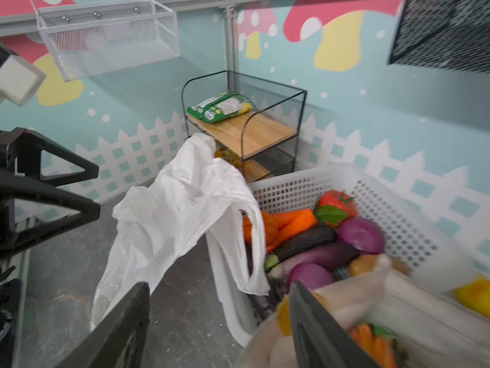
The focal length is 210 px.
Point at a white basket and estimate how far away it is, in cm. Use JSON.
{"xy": [99, 37], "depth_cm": 39.3}
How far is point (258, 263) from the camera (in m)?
0.311
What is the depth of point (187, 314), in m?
0.370
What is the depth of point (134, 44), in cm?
44.0
